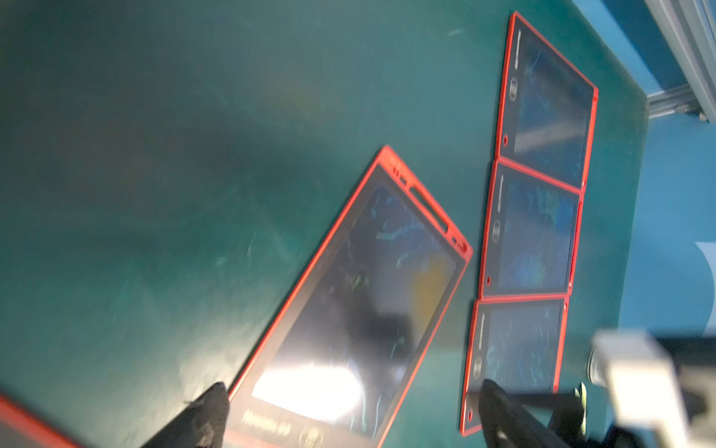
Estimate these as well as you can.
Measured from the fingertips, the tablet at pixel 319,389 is 11.3 centimetres away.
